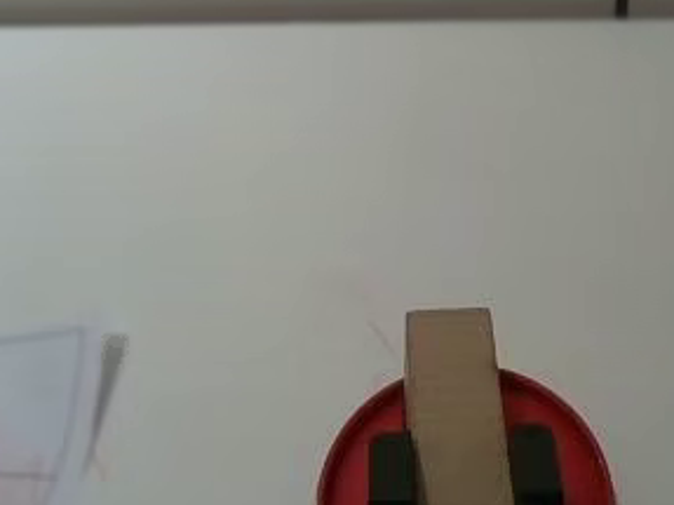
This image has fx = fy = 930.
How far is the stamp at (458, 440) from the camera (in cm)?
17.4
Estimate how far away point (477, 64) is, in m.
0.338
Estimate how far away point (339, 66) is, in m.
0.340
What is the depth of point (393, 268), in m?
0.281
